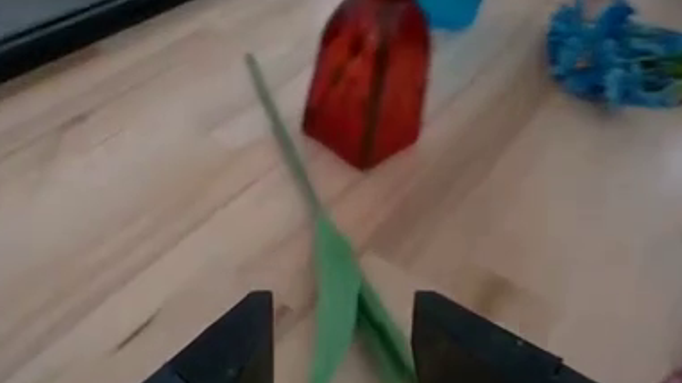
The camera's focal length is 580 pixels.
Prompt: Say whether the spot at (x=357, y=65) is located less than 5 inches from the camera that shot this.
a. Yes b. No
Response: b. No

Prompt: Say whether the spot at (x=557, y=382) is located less than 6 inches from the camera that shot this.
a. Yes b. No
Response: a. Yes

Prompt: Say whether the spot at (x=328, y=364) is located less than 3.8 inches from the camera that shot this.
a. Yes b. No
Response: b. No

